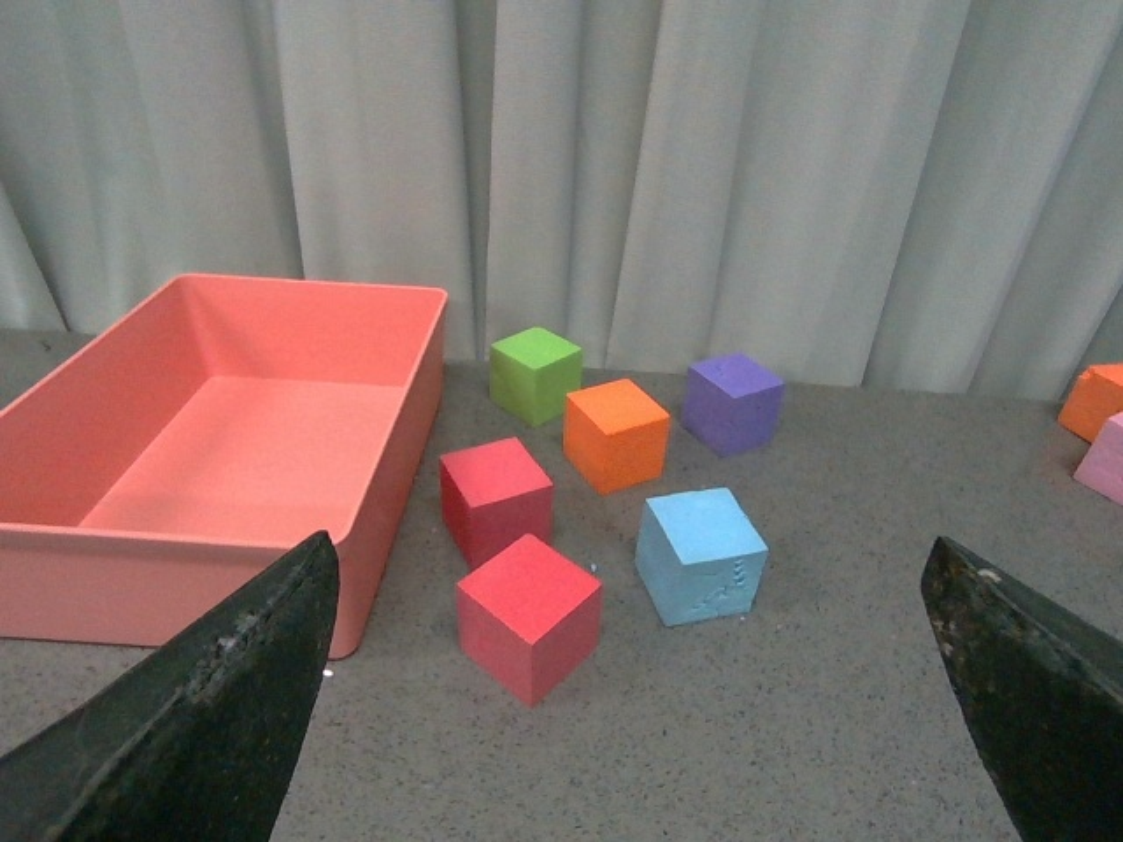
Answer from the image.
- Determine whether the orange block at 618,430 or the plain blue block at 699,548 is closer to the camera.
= plain blue block
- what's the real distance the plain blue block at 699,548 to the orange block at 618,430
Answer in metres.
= 0.131
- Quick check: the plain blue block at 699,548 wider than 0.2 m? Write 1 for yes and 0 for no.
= 0
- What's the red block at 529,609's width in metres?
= 0.083
